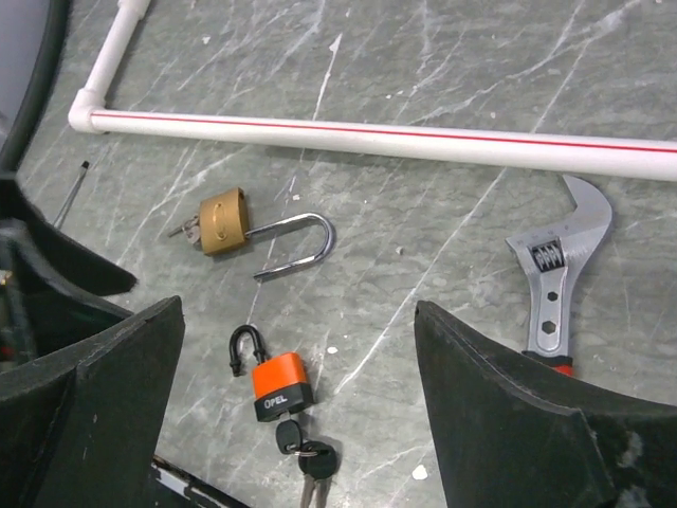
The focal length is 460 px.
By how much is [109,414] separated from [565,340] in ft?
0.916

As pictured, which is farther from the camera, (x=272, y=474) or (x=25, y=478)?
(x=272, y=474)

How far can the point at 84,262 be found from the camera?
33.5 cm

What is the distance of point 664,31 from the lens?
13.41 inches

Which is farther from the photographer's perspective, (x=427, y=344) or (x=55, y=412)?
(x=427, y=344)

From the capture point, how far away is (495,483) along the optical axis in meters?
0.082

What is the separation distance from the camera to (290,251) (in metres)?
0.404

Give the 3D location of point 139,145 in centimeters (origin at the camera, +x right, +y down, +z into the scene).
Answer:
(-23.3, -12.7, 52.1)

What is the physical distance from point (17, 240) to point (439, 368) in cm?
21.7

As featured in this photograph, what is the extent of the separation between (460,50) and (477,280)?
0.204 meters

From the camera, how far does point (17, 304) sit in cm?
23.1

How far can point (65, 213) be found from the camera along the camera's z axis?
539mm

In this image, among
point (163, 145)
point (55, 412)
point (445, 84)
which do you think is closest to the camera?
point (55, 412)

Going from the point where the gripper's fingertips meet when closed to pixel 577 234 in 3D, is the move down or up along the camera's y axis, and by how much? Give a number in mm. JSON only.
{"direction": "up", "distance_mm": 31}

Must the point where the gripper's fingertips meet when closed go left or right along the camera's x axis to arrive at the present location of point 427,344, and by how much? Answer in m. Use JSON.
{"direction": "right", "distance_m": 0.038}

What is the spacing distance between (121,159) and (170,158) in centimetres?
7.9

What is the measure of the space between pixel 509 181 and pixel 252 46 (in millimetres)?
319

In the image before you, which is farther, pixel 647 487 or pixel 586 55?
pixel 586 55

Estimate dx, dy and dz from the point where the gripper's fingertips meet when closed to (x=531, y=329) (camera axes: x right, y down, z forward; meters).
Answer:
(0.139, 0.031, 0.157)

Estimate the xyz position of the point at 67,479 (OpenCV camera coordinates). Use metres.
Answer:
(-0.048, 0.040, 0.078)

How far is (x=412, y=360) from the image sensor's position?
33.9cm

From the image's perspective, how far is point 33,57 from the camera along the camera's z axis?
0.676m

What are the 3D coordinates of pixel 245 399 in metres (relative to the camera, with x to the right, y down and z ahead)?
(-0.077, 0.121, 0.379)

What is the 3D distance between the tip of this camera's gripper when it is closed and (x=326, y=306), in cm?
22.9

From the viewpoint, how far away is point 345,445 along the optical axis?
1.110 ft

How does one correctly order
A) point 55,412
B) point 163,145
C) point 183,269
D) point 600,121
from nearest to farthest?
1. point 55,412
2. point 600,121
3. point 183,269
4. point 163,145

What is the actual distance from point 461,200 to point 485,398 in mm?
289
